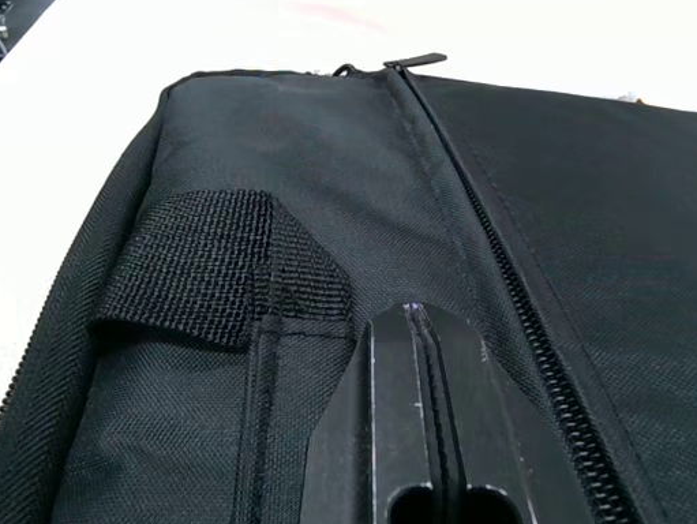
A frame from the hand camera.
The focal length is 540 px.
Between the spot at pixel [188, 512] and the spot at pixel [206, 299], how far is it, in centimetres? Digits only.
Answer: 4.2
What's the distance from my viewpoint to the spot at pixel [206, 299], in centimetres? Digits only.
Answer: 10.9
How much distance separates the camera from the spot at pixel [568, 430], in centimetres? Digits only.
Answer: 8.7
